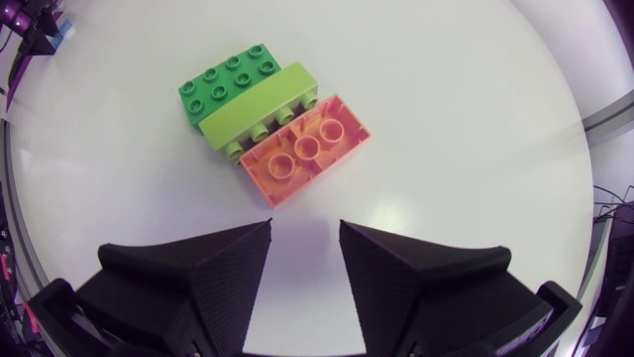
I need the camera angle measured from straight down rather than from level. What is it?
roughly 10°
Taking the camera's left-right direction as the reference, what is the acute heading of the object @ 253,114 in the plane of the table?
roughly 37°
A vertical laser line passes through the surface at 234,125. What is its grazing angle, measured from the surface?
roughly 85°
